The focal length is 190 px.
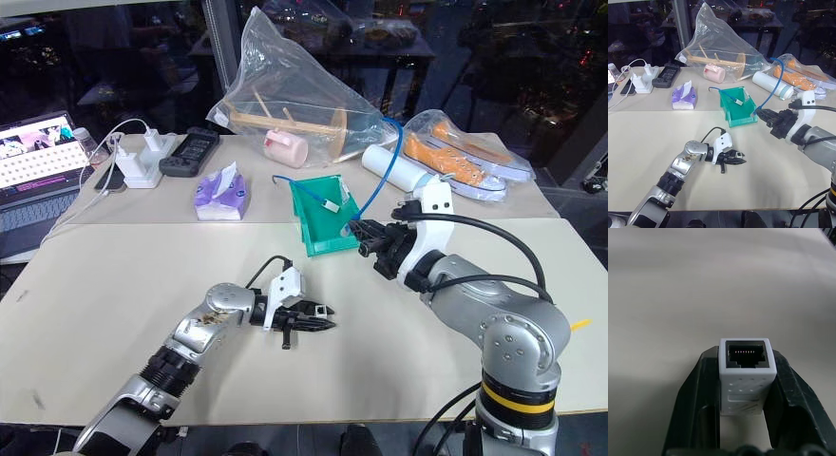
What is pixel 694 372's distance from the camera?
0.232 feet

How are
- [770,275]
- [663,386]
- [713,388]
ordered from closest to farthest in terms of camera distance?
[713,388], [663,386], [770,275]

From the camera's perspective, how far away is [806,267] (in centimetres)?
21.2

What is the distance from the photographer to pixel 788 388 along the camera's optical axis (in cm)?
6.3

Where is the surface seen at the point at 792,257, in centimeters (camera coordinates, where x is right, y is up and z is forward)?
(8.5, 10.3, 22.5)

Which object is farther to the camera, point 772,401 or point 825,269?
point 825,269

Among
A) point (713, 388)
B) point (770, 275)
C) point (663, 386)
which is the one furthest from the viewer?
point (770, 275)

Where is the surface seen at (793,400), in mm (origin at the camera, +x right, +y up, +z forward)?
(23, -19, 59)

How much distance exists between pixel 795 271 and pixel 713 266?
91 millimetres

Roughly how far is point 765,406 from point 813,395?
0.02 m

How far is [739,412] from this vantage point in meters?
0.08

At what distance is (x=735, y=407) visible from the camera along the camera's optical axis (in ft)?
0.26

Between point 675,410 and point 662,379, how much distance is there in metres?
0.04

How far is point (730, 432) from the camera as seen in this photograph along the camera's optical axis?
8.2cm

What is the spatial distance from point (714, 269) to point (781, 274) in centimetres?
7.0

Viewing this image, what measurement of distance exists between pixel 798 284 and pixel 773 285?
0.03 metres

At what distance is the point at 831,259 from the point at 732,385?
248mm

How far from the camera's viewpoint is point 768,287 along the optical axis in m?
0.17

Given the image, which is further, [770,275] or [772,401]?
[770,275]

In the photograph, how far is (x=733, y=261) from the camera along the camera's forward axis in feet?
0.64

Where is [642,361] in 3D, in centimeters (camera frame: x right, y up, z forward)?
(-4.4, -1.1, 10.3)

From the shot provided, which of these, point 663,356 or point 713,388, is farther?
point 663,356

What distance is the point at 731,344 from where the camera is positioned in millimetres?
77
